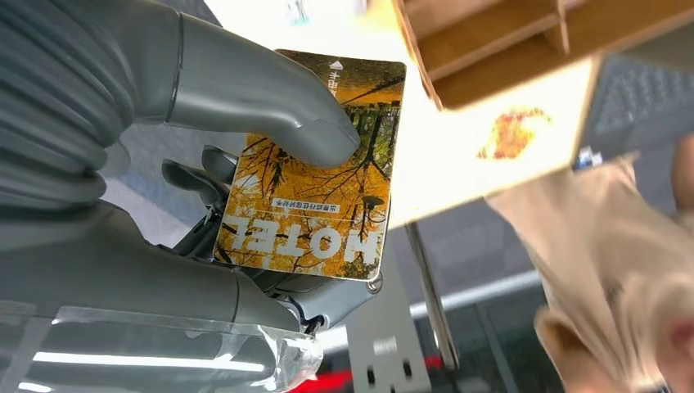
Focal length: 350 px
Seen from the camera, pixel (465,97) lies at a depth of 0.275 meters.
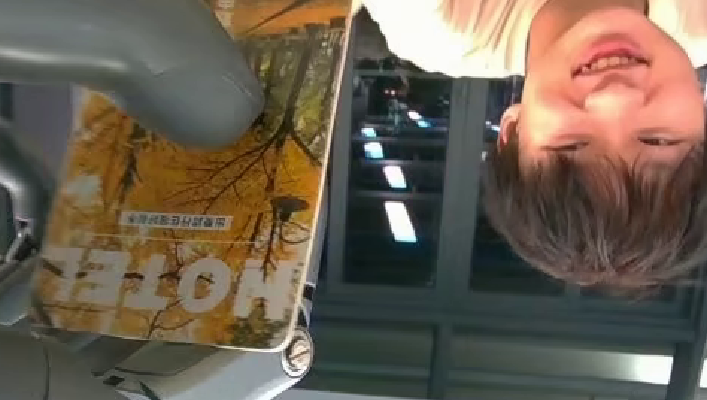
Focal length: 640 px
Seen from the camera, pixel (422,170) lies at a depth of 3.249 meters.
